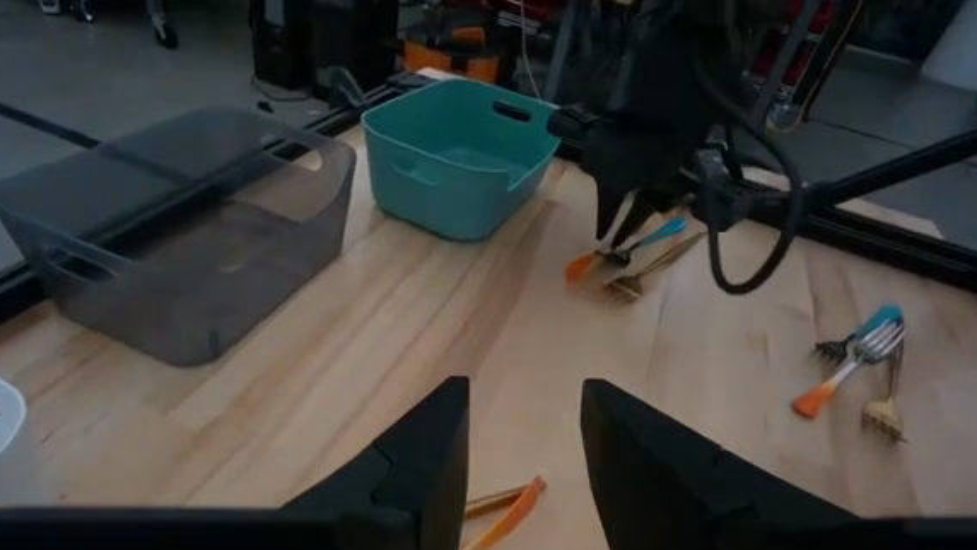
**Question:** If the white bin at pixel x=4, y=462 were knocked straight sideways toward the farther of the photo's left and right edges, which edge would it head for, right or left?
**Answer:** right

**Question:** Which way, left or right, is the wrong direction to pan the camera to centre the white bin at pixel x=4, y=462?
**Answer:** right

